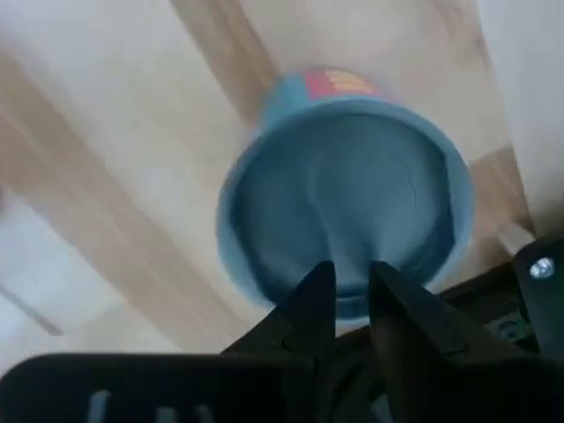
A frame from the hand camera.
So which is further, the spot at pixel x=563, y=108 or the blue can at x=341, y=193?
The spot at pixel x=563, y=108.
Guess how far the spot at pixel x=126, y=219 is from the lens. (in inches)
~6.1 inches.
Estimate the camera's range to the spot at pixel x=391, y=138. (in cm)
~9.8 centimeters.
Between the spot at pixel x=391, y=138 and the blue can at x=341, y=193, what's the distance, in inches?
~0.8 inches.
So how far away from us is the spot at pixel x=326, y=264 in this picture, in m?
~0.101 meters.
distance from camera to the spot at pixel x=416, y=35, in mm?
~122 millimeters.
